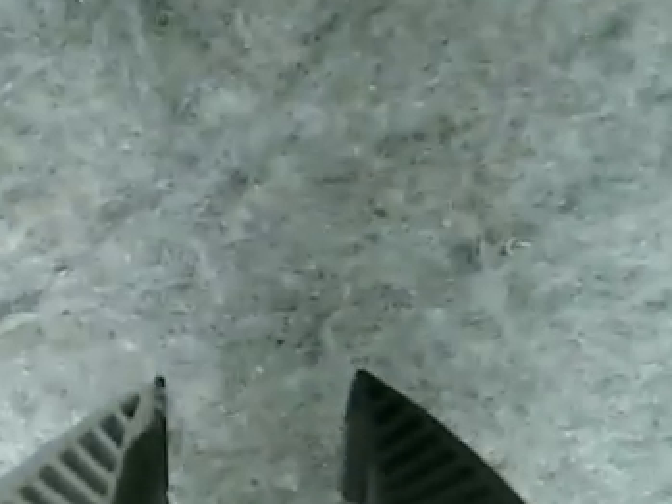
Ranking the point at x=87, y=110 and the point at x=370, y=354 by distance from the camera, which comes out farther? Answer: The point at x=370, y=354 is deeper.
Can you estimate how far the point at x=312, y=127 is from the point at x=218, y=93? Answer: 0.7 in
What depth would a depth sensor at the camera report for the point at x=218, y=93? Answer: 5.8 in from the camera.
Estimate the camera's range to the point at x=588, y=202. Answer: Its depth is about 6.8 in.
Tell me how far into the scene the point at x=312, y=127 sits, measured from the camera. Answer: Somewhere near 6.0 in.
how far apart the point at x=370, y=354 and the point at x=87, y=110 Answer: My estimate is 3.2 in.
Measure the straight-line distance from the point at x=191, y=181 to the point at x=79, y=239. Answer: Close to 0.9 in.
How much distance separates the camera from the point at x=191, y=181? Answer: 6.1 in.
